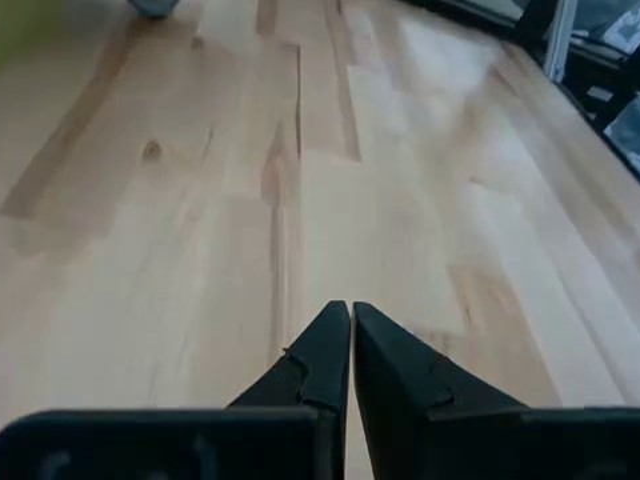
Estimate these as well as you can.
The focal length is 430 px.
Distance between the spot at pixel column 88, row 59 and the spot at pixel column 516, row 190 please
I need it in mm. Somewhere around 306 millimeters.
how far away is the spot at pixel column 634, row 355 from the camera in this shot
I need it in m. 0.257 meters, roughly.
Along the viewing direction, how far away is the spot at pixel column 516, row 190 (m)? 0.333 meters from the camera.
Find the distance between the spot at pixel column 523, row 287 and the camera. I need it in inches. Approximately 10.2 inches.
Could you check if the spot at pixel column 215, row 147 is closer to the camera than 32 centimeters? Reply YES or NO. YES.
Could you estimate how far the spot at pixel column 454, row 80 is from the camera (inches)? I'd estimate 16.8 inches.
